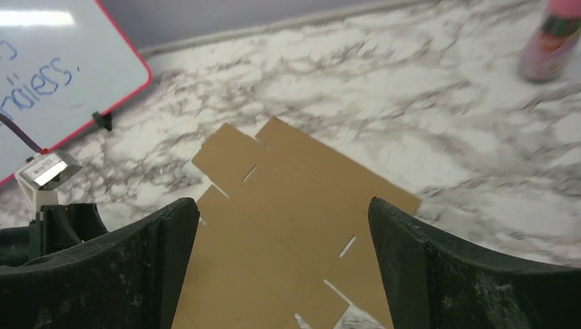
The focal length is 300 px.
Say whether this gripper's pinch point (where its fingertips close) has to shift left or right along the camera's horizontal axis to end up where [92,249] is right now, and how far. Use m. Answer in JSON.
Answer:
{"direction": "left", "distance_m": 0.051}

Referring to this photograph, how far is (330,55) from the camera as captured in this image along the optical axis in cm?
50.8

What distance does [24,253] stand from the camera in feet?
0.978

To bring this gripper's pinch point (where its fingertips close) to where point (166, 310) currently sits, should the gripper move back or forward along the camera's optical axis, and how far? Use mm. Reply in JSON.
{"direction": "back", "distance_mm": 37}

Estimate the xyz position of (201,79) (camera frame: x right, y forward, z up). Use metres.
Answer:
(-0.179, 0.582, 0.171)

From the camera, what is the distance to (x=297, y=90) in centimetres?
49.1

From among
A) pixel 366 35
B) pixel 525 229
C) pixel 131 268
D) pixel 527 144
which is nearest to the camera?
pixel 131 268

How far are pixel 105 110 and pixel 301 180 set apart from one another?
1.426 ft

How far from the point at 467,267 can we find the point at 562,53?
406mm

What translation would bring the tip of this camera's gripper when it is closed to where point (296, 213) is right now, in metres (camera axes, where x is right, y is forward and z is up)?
(0.010, 0.235, -0.042)

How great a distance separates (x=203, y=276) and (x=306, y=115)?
0.271 meters

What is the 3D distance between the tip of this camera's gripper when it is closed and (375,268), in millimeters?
222

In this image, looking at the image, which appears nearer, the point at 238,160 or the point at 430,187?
the point at 430,187

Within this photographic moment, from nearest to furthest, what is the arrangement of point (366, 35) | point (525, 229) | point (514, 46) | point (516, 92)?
1. point (525, 229)
2. point (516, 92)
3. point (514, 46)
4. point (366, 35)

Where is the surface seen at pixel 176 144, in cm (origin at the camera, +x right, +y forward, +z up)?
(-20.1, 51.5, 3.7)

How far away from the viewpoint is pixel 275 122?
18.55 inches

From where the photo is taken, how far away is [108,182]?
0.520 metres

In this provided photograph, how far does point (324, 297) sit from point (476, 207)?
0.195 metres

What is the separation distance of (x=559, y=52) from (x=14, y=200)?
900mm

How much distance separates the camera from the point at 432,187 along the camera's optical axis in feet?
1.153

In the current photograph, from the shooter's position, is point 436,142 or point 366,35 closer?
point 436,142

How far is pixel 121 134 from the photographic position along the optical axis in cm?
57.3

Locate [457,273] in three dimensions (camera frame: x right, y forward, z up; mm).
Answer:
(38, 68, -25)

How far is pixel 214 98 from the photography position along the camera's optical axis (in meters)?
0.544

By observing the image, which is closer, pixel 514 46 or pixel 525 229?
pixel 525 229

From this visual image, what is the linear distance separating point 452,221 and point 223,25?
1.895 feet

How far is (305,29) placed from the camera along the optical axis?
1.844ft
